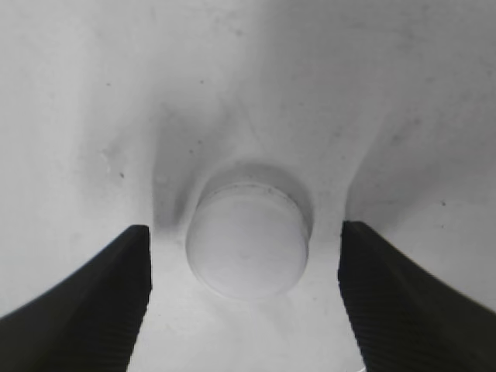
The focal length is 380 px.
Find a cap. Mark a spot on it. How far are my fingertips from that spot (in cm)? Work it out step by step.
Where the fingertips would meet: pixel (246, 251), depth ≈ 12.1 cm
Cap: pixel (246, 244), depth ≈ 11.6 cm
Ahead = object depth − fingertip depth = 11.6 − 12.1 = -0.5 cm
Right of the fingertips ≈ 0.0 cm
Down from the fingertips ≈ -0.3 cm
Distance = √(ahead² + right² + down²) = √((-0.5)² + 0.0² + (-0.3)²) = 0.6 cm
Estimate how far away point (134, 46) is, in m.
0.106
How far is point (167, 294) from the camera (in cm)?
13.8
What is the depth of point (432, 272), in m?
0.121
